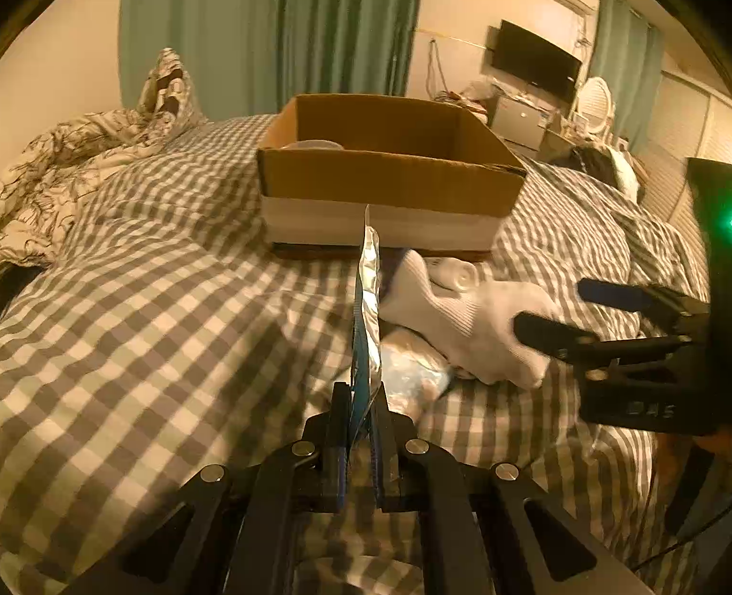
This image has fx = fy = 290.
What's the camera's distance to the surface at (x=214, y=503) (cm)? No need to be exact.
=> 5 centimetres.
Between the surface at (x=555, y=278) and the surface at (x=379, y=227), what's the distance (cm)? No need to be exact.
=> 19 centimetres.
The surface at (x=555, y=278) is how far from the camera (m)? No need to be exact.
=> 0.26 metres.
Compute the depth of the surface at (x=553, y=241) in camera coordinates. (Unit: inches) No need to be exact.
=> 13 inches.
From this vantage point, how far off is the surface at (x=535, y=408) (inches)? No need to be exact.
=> 7 inches.
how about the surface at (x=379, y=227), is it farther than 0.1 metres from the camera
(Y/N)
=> Y.
